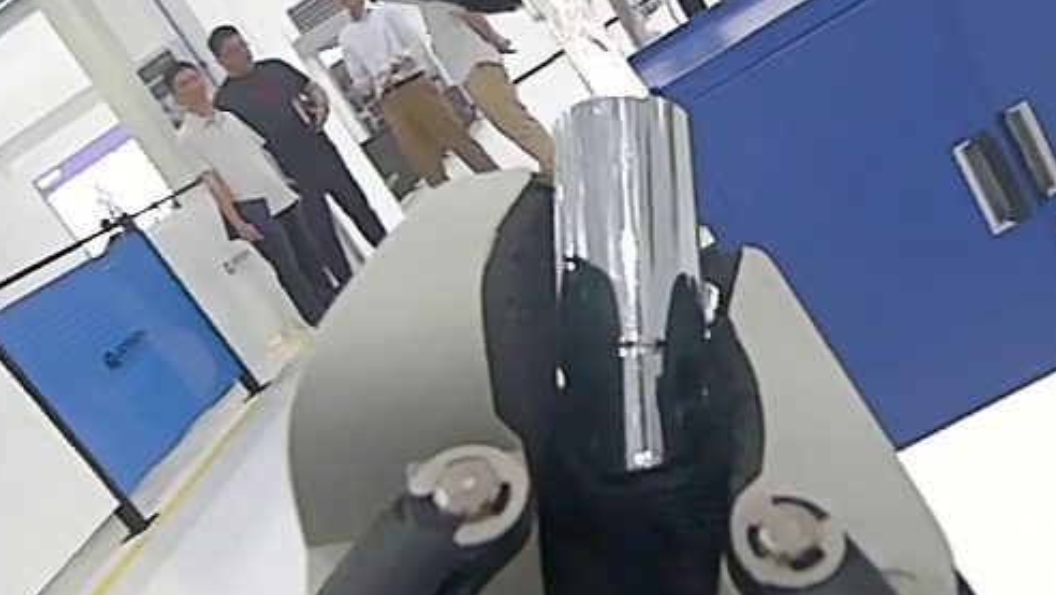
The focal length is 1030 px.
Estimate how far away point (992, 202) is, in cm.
112.4
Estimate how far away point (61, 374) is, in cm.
431.0
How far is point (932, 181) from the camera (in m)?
1.114
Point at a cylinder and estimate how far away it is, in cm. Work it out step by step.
Pixel: (632, 245)
Endpoints: (625, 97), (634, 471)
Size in the image = sqrt((634 - 625)^2 + (471 - 97)^2) = 374 px
True size ≈ 4.5 cm
Depth = focal length * true size / size in the image = 1030 * 4.5 / 374 = 12.4 cm
